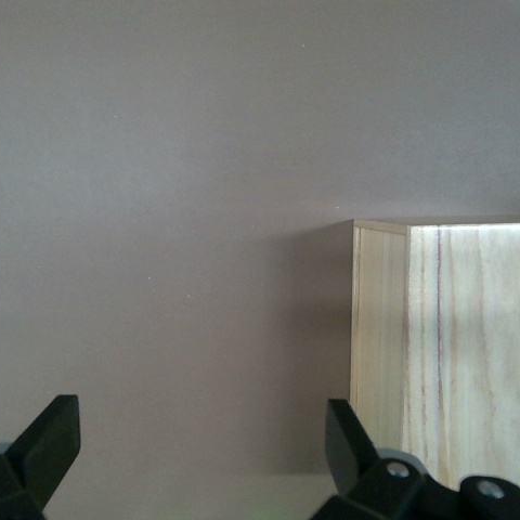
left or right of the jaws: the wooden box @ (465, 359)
right

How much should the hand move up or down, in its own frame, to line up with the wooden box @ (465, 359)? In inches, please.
down: 2.3

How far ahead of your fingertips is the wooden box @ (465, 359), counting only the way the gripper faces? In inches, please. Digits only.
10.3

